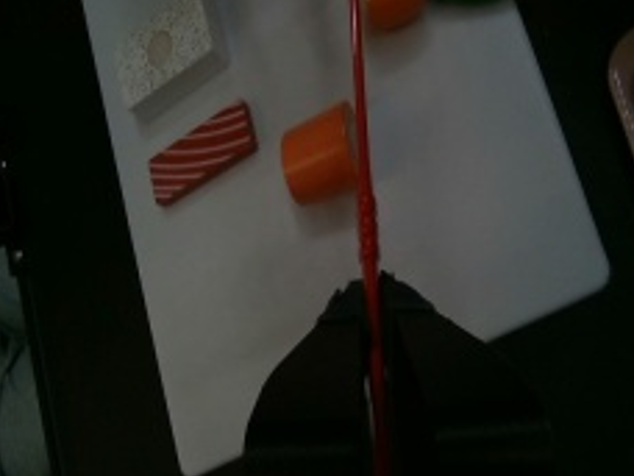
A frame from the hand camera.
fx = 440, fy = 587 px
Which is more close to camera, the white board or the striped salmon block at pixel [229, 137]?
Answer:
The white board
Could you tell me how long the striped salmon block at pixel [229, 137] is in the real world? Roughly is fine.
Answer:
7 centimeters
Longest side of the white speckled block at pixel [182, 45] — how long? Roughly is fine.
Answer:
7 centimeters
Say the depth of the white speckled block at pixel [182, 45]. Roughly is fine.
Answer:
28 centimeters
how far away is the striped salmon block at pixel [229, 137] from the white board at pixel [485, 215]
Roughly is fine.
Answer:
16 centimeters
